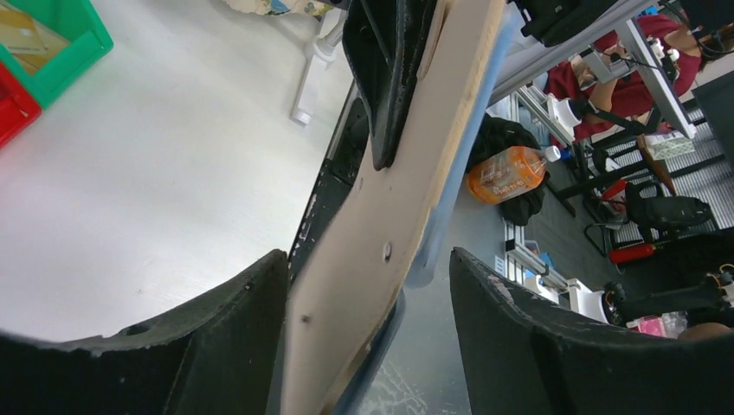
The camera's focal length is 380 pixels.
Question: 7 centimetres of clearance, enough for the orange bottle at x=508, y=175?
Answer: No

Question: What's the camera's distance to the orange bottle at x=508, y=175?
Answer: 81.7 centimetres

